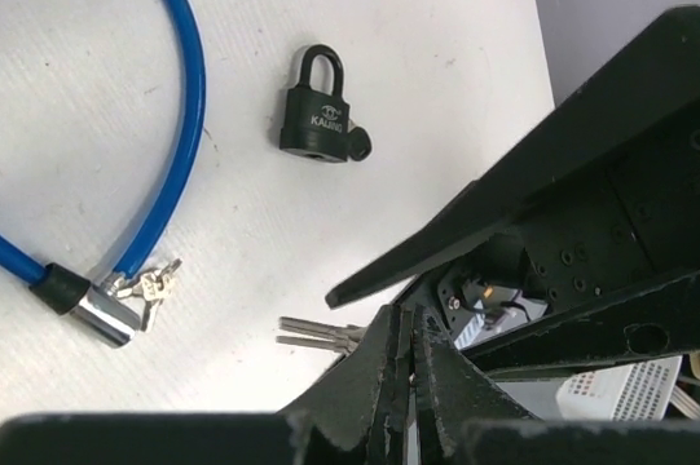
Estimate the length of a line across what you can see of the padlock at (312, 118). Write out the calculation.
Actual span ≈ 7.6 cm
Opposite edges: (302, 63), (321, 160)
Span in the image = √((321 − 302)² + (160 − 63)²) = 99 px
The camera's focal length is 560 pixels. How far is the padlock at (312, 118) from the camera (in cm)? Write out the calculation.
Distance = focal length × actual span ÷ span in the image = 560 × 7.6 ÷ 99 = 43.0 cm
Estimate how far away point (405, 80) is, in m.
0.539
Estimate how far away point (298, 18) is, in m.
0.434
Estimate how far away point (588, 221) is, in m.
0.161
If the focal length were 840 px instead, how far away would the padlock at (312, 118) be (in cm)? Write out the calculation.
Distance = focal length × actual span ÷ span in the image = 840 × 7.6 ÷ 99 = 64.5 cm
